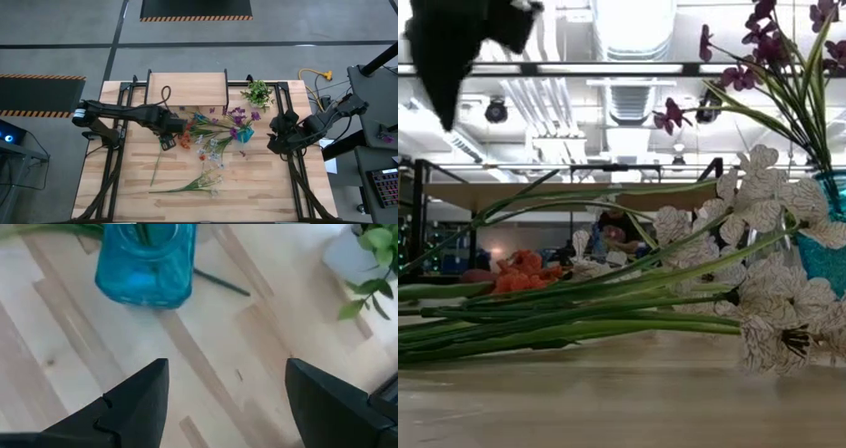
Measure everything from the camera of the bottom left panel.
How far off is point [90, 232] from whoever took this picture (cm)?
Point [90, 232] sits about 28.8 cm away.

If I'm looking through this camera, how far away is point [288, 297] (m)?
It's about 0.316 m away.

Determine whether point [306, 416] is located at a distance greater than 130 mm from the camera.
Nope

